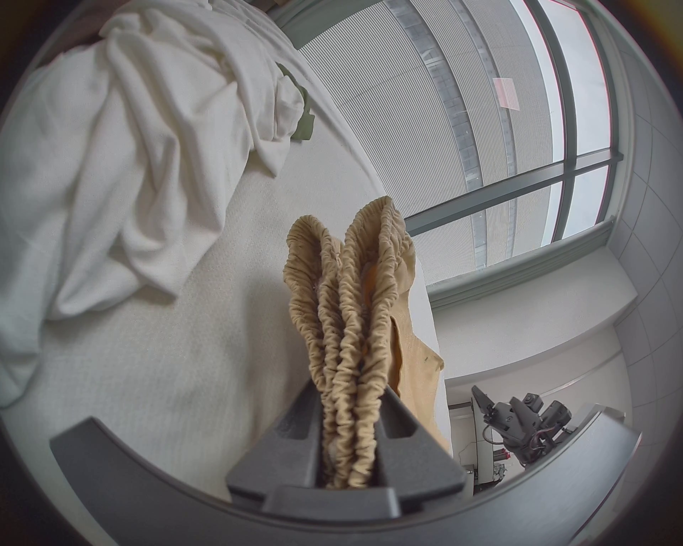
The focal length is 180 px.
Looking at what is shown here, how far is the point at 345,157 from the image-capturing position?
359mm

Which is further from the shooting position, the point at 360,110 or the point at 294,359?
the point at 360,110

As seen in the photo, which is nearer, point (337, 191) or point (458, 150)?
point (337, 191)

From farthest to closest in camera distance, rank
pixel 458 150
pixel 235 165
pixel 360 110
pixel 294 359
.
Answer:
pixel 458 150 > pixel 360 110 > pixel 294 359 > pixel 235 165

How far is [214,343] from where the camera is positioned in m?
0.070

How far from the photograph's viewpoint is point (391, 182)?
113.2cm

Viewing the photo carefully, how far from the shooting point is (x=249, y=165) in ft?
0.368

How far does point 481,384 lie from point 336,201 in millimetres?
2641

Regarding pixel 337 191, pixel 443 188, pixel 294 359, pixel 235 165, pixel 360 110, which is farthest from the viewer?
pixel 443 188

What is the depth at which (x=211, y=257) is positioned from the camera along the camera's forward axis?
0.257 ft

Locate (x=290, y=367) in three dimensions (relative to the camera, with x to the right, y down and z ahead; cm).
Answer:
(-3.0, 5.6, 10.1)

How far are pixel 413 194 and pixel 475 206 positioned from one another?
467mm

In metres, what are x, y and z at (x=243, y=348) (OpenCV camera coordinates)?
(-0.048, 0.037, 0.081)

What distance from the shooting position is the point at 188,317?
0.207 feet

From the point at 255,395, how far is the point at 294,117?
0.203 m

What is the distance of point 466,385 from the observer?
1.756 meters

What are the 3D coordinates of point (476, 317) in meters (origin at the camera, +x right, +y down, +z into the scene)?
(1.427, 0.461, 1.632)

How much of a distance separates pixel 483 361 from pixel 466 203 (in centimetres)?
148.4

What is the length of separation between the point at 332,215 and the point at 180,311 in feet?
0.591

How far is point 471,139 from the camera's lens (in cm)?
84.4

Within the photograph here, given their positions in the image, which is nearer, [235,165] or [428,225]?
[235,165]

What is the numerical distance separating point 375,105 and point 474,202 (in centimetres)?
93.2

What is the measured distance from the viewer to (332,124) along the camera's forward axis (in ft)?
1.111
